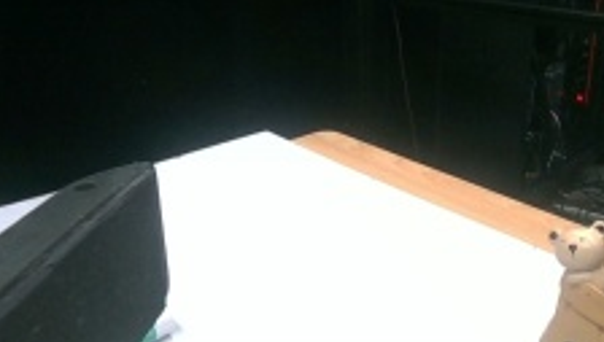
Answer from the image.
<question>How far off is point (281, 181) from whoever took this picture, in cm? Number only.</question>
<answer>63</answer>
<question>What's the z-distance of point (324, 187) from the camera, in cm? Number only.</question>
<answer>61</answer>
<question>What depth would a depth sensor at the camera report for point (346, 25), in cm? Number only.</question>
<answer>152</answer>
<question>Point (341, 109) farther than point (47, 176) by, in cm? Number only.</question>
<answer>38</answer>
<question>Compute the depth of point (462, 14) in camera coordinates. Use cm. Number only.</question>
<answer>132</answer>
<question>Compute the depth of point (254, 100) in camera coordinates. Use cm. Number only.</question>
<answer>149</answer>
